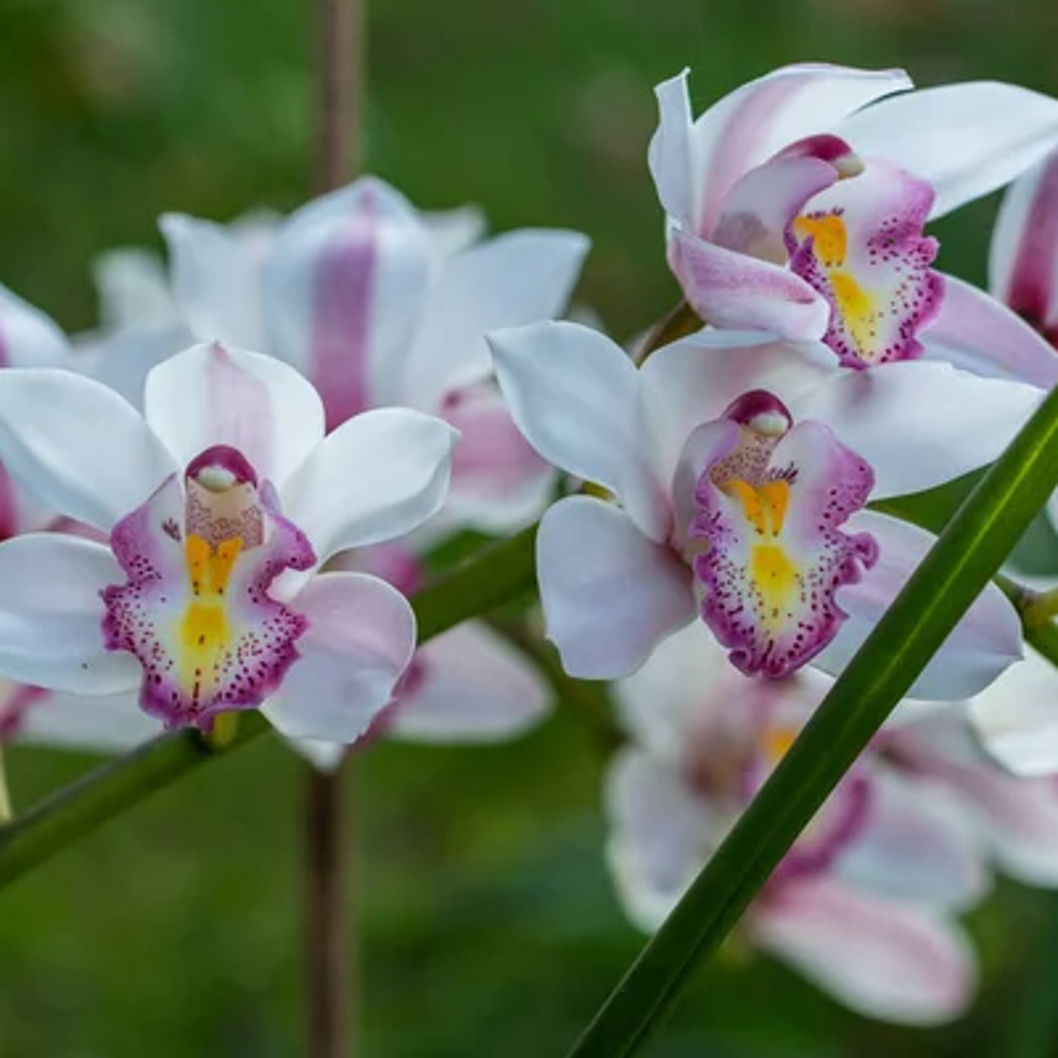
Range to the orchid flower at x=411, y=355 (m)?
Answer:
0.514 meters
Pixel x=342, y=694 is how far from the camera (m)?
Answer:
0.448 meters
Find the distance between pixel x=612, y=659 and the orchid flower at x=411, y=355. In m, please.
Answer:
0.089 meters
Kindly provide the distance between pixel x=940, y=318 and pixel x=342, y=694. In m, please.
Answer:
0.108 meters
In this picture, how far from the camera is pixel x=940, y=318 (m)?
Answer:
0.468 meters
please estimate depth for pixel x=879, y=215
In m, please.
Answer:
0.468 meters
